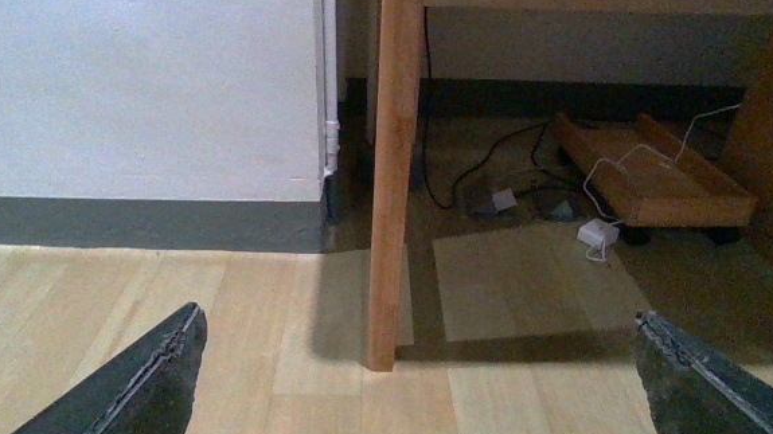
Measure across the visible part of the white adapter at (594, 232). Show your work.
Physical size ≈ 6.4 cm
Edges: (581, 227), (613, 241)
Apparent size = √((613 - 581)² + (241 - 227)²) = 35 px
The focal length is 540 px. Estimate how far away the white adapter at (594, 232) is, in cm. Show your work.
Distance from the camera = focal length × physical size / apparent size = 540 × 6.4 / 35 = 98.7 cm
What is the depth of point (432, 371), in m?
0.761
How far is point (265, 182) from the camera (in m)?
0.973
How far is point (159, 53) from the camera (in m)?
0.825
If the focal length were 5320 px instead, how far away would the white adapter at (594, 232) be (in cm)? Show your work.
Distance from the camera = focal length × physical size / apparent size = 5320 × 6.4 / 35 = 972.8 cm
